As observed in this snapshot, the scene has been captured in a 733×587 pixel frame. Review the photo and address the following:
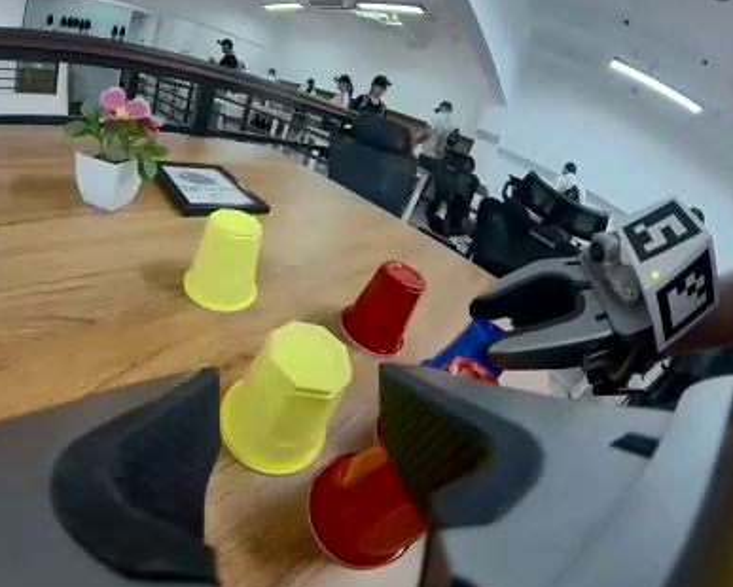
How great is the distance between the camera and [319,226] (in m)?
0.491

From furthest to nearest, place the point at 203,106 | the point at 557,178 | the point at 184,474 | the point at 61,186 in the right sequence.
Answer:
the point at 557,178 → the point at 203,106 → the point at 61,186 → the point at 184,474

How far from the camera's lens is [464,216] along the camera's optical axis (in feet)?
8.611

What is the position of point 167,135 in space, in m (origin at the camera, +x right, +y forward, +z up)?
(-0.527, 0.567, 0.417)

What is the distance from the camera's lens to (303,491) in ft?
0.536

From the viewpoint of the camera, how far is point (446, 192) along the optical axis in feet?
8.061

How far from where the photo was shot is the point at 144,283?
0.213m

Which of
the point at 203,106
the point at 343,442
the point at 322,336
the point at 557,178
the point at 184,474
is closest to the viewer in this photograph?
the point at 184,474

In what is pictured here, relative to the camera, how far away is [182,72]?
1.827ft

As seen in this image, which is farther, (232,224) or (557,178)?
(557,178)

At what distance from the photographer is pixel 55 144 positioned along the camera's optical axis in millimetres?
283

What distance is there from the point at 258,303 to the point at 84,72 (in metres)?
5.639

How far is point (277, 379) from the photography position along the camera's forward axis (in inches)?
5.40

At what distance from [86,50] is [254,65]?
5619 millimetres

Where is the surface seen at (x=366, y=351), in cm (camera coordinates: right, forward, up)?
(0.1, 29.1, -5.7)

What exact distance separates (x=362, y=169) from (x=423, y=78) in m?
3.843

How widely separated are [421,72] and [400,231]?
4646 millimetres

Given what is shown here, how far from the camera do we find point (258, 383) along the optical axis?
144mm

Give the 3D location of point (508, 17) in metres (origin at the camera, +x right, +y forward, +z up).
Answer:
(1.690, 2.092, 2.692)

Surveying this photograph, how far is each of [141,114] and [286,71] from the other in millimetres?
5913

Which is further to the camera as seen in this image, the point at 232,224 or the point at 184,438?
the point at 232,224

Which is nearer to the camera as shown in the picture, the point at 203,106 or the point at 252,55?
the point at 203,106

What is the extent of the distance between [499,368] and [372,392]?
0.345 feet
